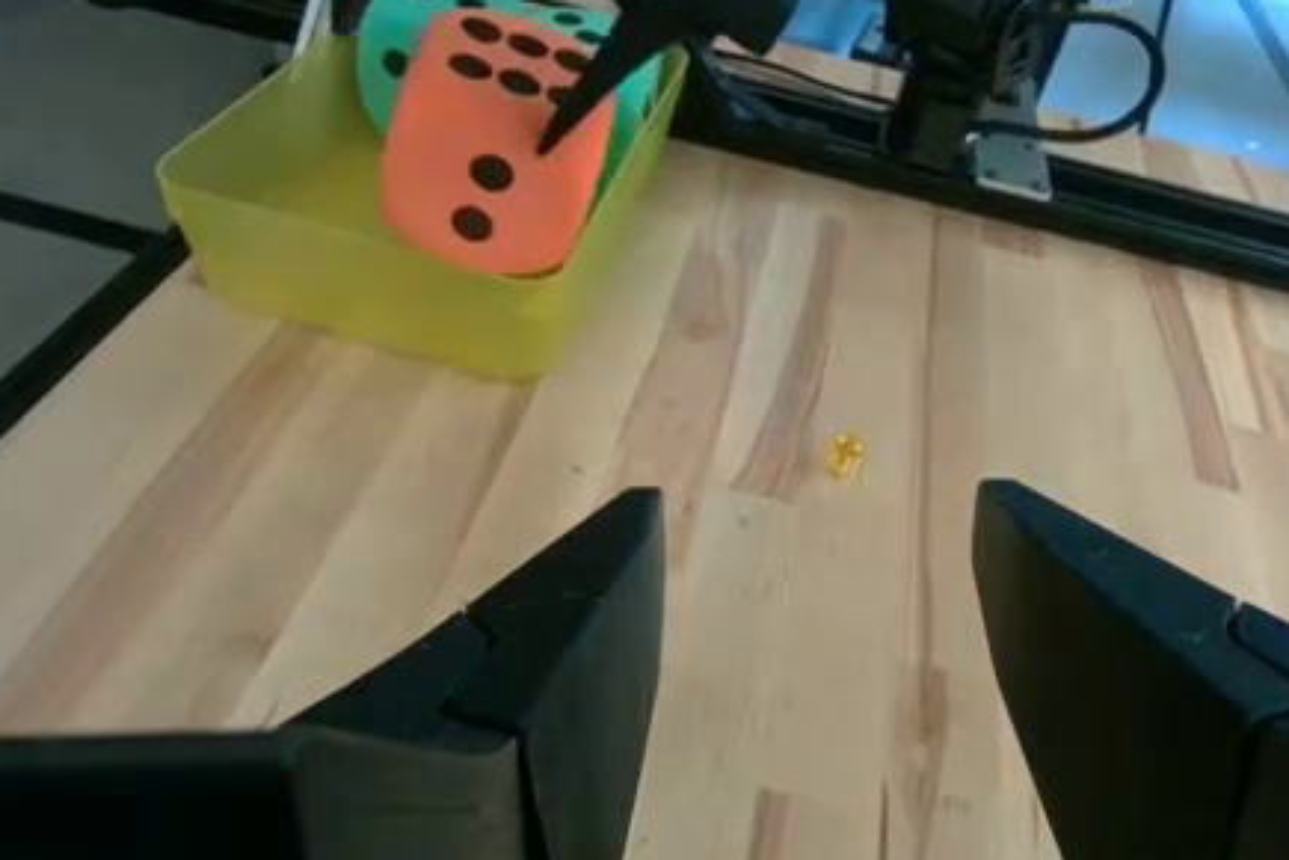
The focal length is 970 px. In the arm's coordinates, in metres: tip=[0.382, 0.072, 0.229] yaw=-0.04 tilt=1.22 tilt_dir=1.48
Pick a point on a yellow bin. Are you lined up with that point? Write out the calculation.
Yellow bin: at (280, 247)
Spot straight below the gripper: below the picture
Error right in the picture ≈ -0.193 m
Error up in the picture ≈ 0.282 m
Picture right, in the arm's axes = (cos(yaw), sin(yaw)) = (cos(-0.04), sin(-0.04)) = (0.999, -0.040)
Picture up, in the arm's axes = (-sin(yaw), cos(yaw)) = (0.040, 0.999)
Move = error right × picture right + error up × picture up = -0.193 × (0.999, -0.040) + 0.282 × (0.040, 0.999) = (-0.182, 0.289) m
Target = tip + move = (0.382, 0.072) + (-0.182, 0.289) = (0.200, 0.361) m
Length of the move = √((-0.182)² + 0.289²) = 0.342 m
Lined up (within 0.02 m)? 0.342 ≥ 0.02, so no
